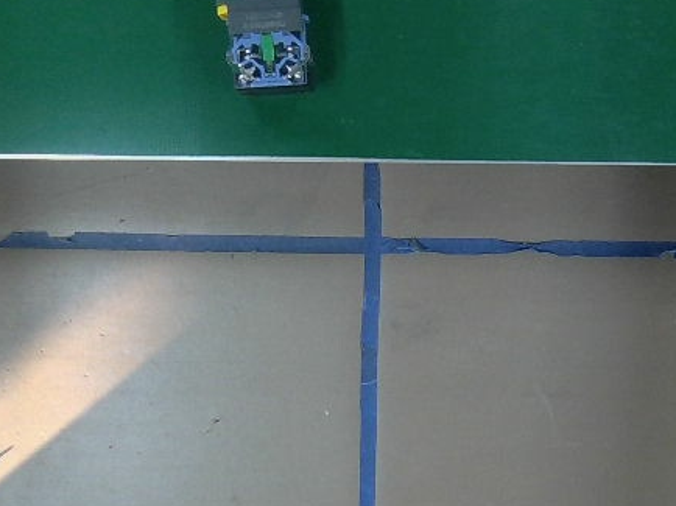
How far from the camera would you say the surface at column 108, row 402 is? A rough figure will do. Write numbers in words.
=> forty-five centimetres
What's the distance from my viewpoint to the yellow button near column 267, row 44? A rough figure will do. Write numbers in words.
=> thirty-two centimetres
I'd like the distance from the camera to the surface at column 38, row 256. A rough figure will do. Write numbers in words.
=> forty-four centimetres
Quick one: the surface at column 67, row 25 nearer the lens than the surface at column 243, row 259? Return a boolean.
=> true
